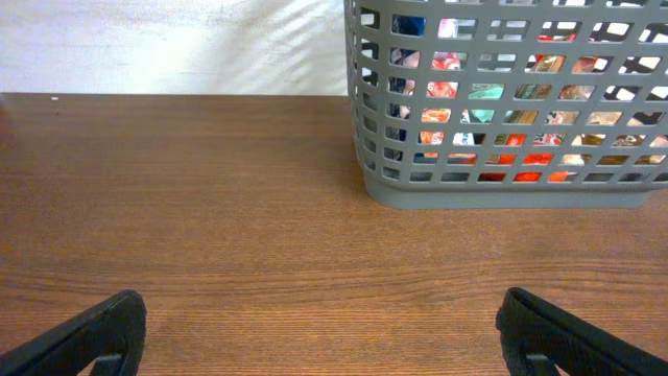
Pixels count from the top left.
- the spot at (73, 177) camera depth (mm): 398
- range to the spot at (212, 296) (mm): 277
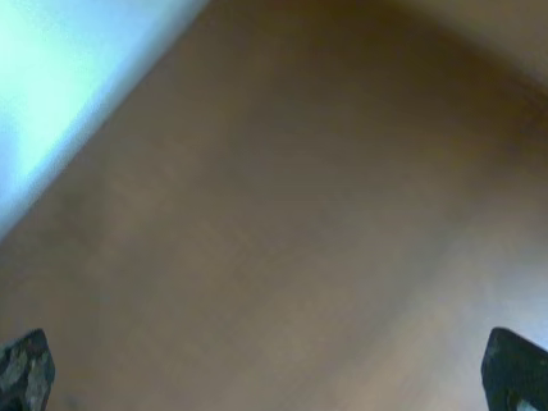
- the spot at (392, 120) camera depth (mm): 433
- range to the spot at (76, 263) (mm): 468
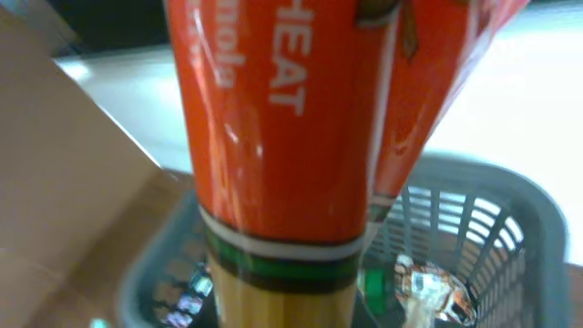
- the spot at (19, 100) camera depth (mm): 695
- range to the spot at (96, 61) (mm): 676
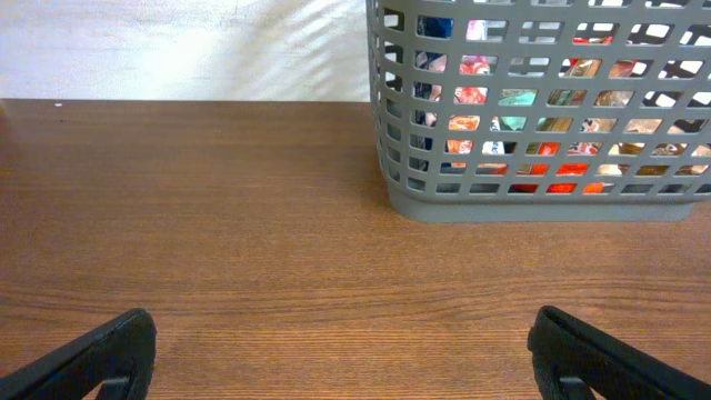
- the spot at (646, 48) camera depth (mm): 241
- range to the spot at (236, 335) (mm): 264
